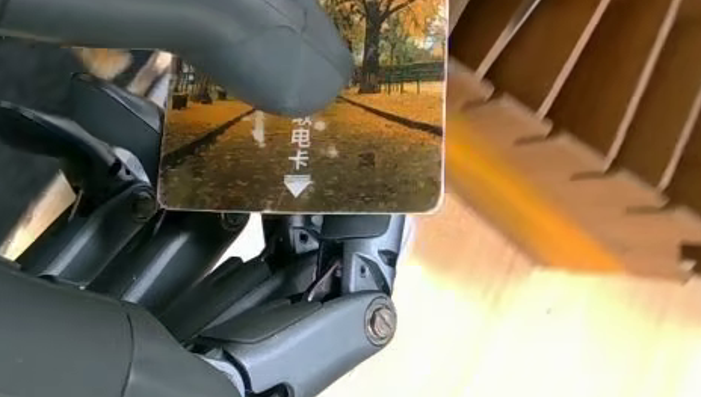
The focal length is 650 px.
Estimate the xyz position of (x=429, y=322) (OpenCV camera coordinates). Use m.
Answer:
(0.039, 0.060, 0.322)

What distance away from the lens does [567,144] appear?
238mm

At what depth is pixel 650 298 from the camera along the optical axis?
0.392 metres

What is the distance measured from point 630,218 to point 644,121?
0.127 ft

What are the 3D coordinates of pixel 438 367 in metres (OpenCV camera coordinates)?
(0.043, 0.083, 0.322)

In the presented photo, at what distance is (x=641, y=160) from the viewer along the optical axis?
248 mm

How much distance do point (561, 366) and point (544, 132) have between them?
0.566 feet

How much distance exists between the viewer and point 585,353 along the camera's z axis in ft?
1.207

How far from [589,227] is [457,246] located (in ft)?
0.236

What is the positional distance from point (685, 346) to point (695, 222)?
198 millimetres

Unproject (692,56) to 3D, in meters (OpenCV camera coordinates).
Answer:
(0.141, -0.059, 0.268)

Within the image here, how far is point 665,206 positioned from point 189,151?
0.604ft

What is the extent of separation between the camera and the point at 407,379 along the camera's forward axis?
313 mm

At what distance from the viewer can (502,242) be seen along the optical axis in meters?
0.347

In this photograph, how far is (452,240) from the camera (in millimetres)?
333

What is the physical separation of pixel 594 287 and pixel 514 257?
0.061 metres

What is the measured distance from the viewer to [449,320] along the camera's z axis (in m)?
0.328

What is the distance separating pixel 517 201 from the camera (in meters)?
0.300
